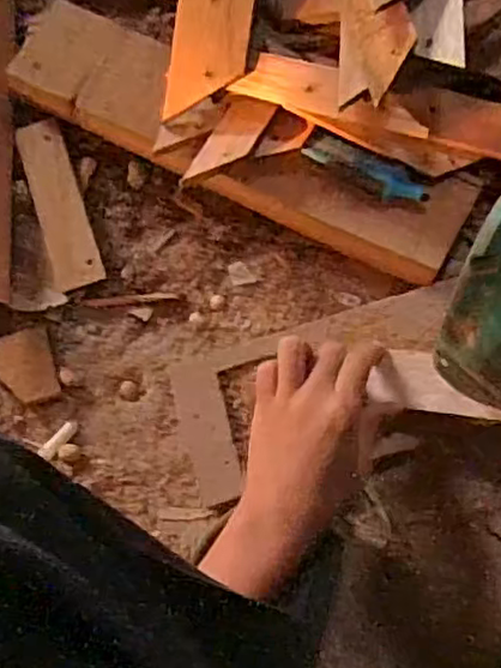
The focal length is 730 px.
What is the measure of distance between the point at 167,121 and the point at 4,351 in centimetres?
19.9

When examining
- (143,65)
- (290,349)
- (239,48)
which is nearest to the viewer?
(290,349)

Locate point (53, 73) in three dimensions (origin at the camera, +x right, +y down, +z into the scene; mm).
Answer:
(-139, -182, 533)

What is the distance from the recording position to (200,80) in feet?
1.657

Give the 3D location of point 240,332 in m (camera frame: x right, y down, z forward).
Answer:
(-0.008, 0.000, 0.537)

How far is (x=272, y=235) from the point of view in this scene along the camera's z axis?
54.9 cm

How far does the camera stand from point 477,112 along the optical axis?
50.4 cm

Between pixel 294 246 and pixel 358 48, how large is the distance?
0.140m

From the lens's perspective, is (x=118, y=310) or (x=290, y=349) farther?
(x=118, y=310)

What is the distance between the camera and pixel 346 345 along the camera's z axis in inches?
18.24

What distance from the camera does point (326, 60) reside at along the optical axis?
500mm

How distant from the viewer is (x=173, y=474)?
20.23 inches

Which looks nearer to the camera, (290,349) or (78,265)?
(290,349)

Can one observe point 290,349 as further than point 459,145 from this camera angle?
No

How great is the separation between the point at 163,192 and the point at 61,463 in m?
0.213

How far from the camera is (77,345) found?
535 millimetres

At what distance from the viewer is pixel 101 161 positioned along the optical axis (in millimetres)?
565

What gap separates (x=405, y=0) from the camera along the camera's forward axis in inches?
18.17

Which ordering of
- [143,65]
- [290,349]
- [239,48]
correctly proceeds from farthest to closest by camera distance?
1. [143,65]
2. [239,48]
3. [290,349]

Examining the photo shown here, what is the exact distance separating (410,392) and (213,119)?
0.228m

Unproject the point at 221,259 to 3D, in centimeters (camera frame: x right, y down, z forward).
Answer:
(-2.2, -5.4, 54.9)

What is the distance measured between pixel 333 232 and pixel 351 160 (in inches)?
1.93

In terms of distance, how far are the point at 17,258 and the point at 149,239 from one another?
96 millimetres
